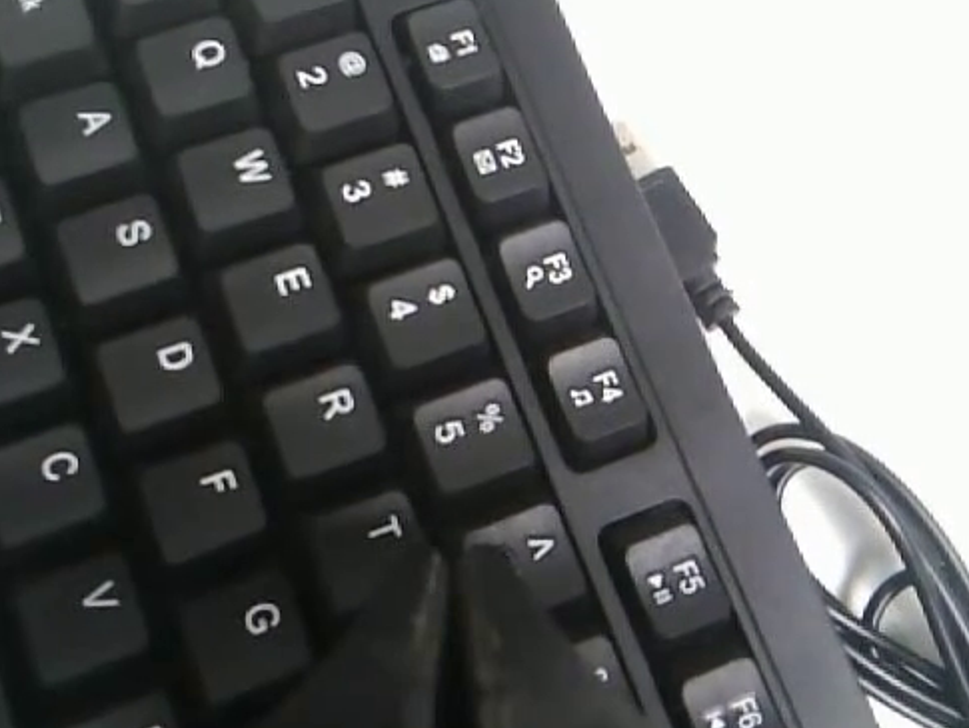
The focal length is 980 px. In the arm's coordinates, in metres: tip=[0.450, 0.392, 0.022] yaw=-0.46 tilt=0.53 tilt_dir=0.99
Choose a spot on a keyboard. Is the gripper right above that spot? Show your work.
Keyboard: pixel (238, 283)
Where the gripper would land: (442, 661)
Error right in the image ~ -0.030 m
Error up in the image ~ 0.052 m
Image right, in the arm's axes = (cos(yaw), sin(yaw)) = (cos(-0.46), sin(-0.46)) = (0.896, -0.444)
Image up, in the arm's axes = (-sin(yaw), cos(yaw)) = (0.444, 0.896)
Move = error right * image right + error up * image up = -0.030 * (0.896, -0.444) + 0.052 * (0.444, 0.896) = (-0.004, 0.060) m
New position = tip + move = (0.450, 0.392) + (-0.004, 0.060) = (0.446, 0.452) m
Length of the move = sqrt((-0.004)**2 + 0.060**2) = 0.060 m
Lined up (within 0.02 m)? 0.060 >= 0.02, so no
